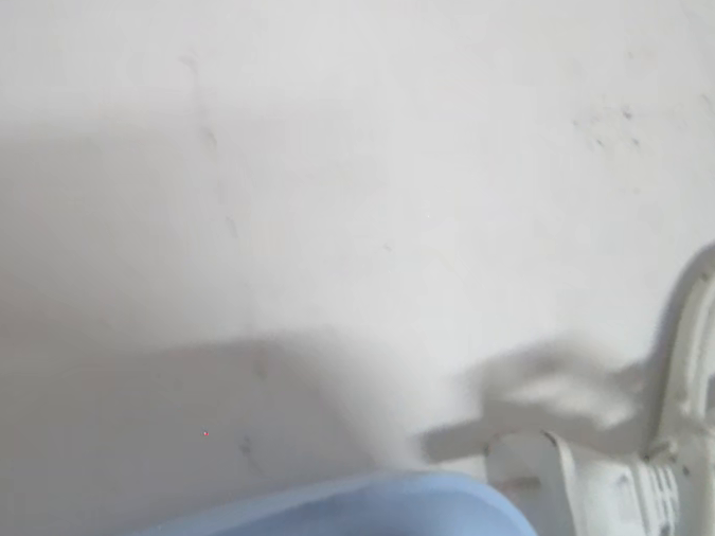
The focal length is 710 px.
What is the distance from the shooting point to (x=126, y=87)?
13.1cm

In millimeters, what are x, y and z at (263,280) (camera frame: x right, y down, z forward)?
(-20, 2, 139)

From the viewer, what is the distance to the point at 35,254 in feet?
0.368

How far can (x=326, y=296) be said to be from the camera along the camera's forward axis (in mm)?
148

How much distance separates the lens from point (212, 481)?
0.402ft

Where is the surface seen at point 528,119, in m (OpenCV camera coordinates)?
(0.043, -0.037, 0.204)

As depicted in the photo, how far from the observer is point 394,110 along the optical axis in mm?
174

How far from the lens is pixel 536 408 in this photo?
0.177 metres

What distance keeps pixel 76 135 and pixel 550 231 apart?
0.125 metres

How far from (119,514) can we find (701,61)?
24.3 cm

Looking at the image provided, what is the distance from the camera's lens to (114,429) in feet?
0.373

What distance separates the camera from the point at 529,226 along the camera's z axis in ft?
0.633

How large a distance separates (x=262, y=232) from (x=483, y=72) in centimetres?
8.6

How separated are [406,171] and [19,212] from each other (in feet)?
0.295

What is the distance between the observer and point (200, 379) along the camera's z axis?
0.126m

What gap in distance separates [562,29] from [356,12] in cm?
7.8

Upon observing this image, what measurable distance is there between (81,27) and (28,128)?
0.023 metres

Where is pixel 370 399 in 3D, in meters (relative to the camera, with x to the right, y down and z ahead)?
(0.001, 0.025, 0.148)
